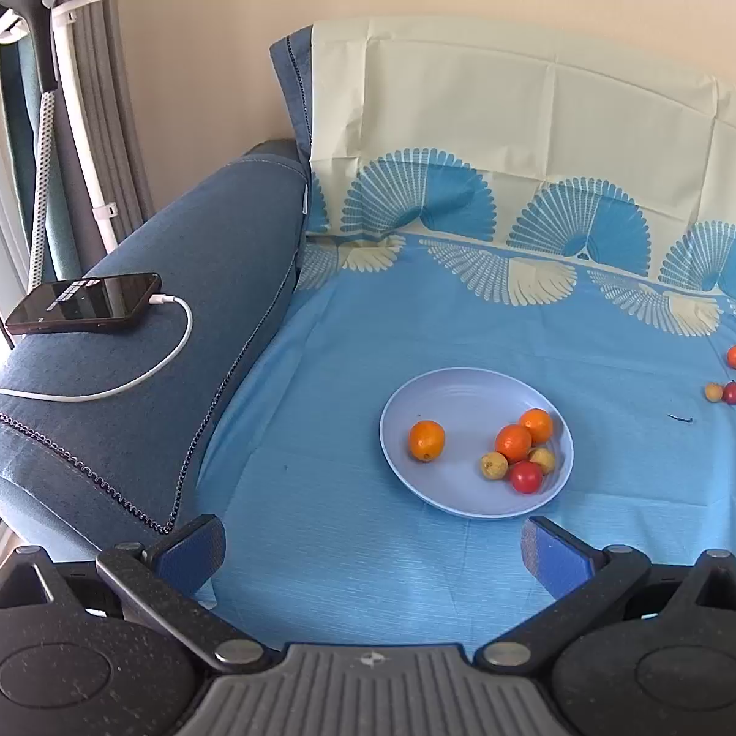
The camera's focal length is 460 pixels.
### Because of the black smartphone, which side of the frame is the risky lane, left or right?
A. left
B. right
A

### If this photo were printed on thin paper and viewed through the back against a light, would the black smartphone appear to the right or left of the round glossy orange at pixel [427, 438]?
A. left
B. right
B

